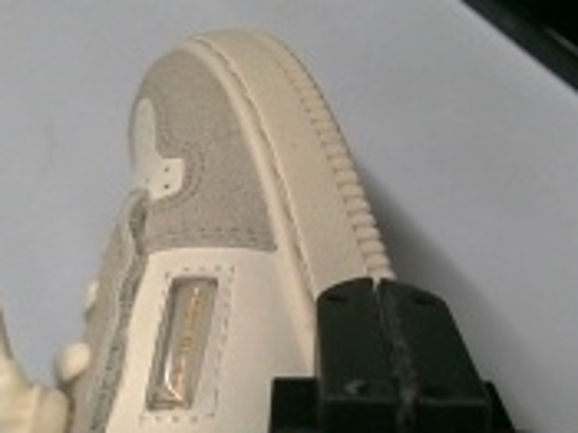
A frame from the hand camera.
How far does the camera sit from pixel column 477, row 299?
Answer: 18.8 centimetres
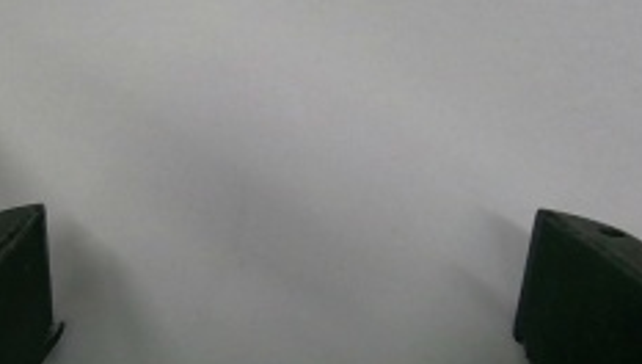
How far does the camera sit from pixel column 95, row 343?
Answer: 9.6 centimetres
